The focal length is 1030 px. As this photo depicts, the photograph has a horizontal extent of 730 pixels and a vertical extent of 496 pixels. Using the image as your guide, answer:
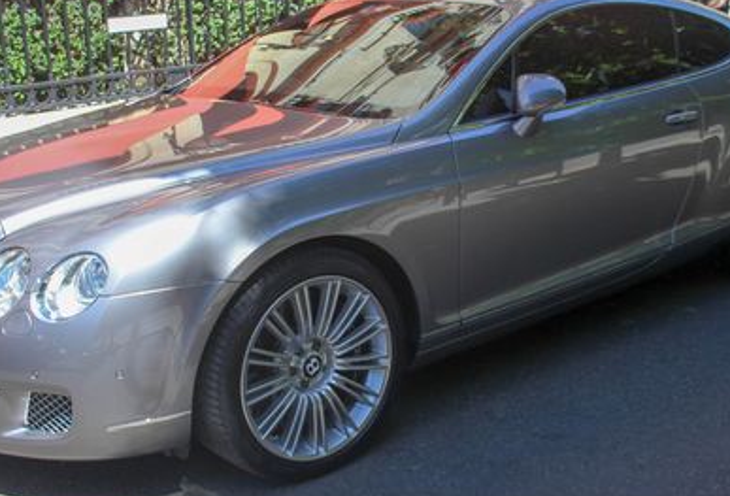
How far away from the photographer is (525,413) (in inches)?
162

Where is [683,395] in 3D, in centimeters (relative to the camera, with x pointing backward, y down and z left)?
(-425, 61, -132)

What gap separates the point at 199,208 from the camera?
3.30m

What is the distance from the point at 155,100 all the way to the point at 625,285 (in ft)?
7.82

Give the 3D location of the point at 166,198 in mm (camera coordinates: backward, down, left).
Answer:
(-3342, -159, 640)

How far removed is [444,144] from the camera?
12.8 ft

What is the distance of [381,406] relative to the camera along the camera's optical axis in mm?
3793

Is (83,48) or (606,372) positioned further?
(83,48)

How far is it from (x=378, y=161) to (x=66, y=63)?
6.55m

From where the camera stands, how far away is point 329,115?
13.4ft

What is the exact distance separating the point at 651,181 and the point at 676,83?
541 millimetres

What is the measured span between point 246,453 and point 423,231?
102 centimetres

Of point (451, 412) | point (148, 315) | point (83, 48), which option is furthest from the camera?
point (83, 48)

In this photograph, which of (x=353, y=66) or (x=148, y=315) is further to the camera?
(x=353, y=66)

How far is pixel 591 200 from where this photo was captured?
438 cm

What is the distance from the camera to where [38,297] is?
10.4 ft

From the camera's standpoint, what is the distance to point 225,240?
327cm

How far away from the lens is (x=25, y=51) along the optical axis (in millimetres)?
9081

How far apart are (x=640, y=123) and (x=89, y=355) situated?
269cm

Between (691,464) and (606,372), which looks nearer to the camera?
(691,464)

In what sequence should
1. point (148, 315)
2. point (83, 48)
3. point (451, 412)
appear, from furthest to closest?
1. point (83, 48)
2. point (451, 412)
3. point (148, 315)

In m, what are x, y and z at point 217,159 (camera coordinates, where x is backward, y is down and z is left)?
(-3.64, -0.31, 0.52)

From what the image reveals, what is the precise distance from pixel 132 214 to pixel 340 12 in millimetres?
2083
